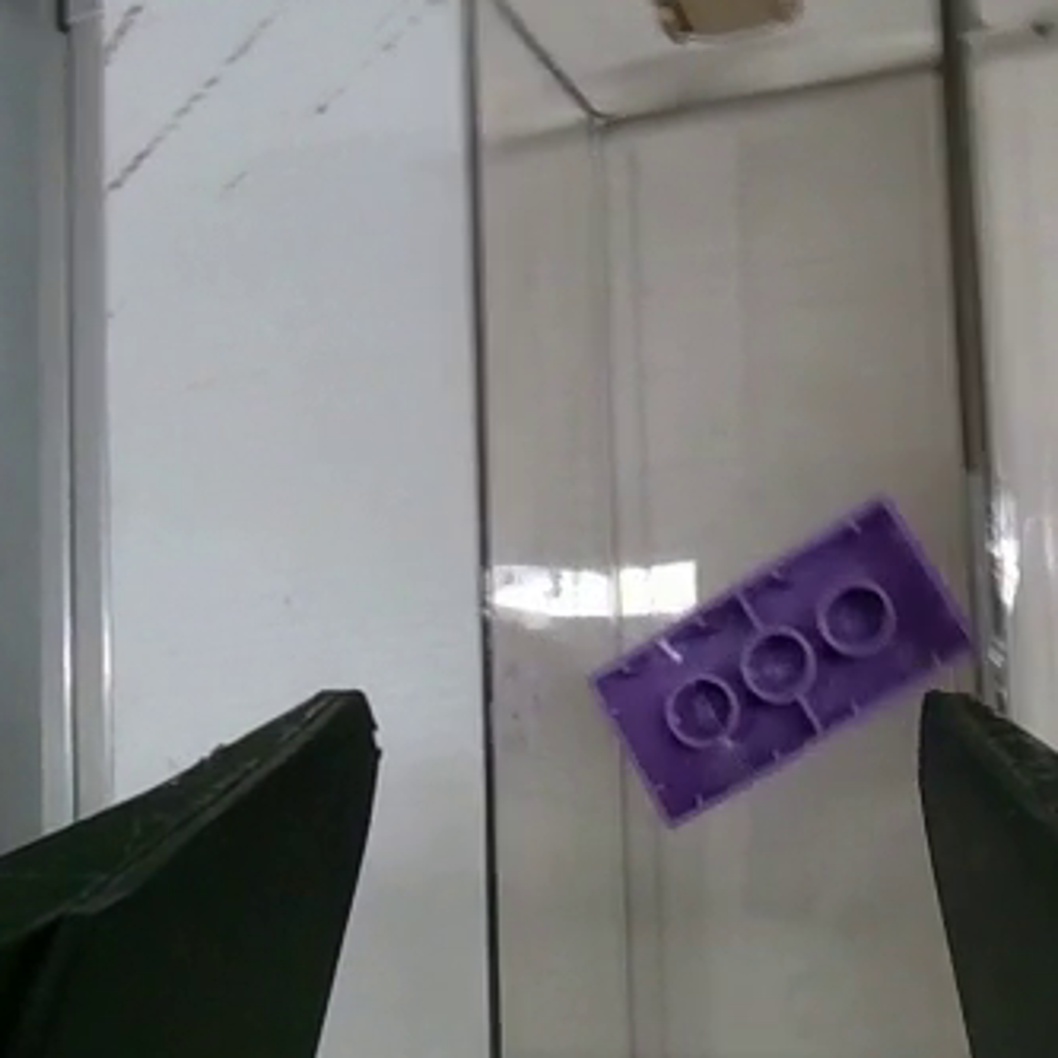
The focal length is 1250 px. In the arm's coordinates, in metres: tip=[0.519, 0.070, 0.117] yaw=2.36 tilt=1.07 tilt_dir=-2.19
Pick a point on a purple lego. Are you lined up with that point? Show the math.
Purple lego: at (849, 621)
Going straight down, the gripper lands at: (766, 735)
Gap right in the image ≈ 0.015 m
Gap up in the image ≈ 0.019 m
Image right, in the arm's axes = (cos(yaw), sin(yaw)) = (cos(2.36), sin(2.36)) = (-0.710, 0.704)
Image up, in the arm's axes = (-sin(yaw), cos(yaw)) = (-0.704, -0.710)
Move = gap right × image right + gap up × image up = 0.015 × (-0.710, 0.704) + 0.019 × (-0.704, -0.710) = (-0.024, -0.003) m
Goal = tip + move = (0.519, 0.070) + (-0.024, -0.003) = (0.495, 0.067) m
Distance to move = √((-0.024)² + (-0.003)²) = 0.024 m
Lined up (within 0.02 m)? 0.024 ≥ 0.02, so no
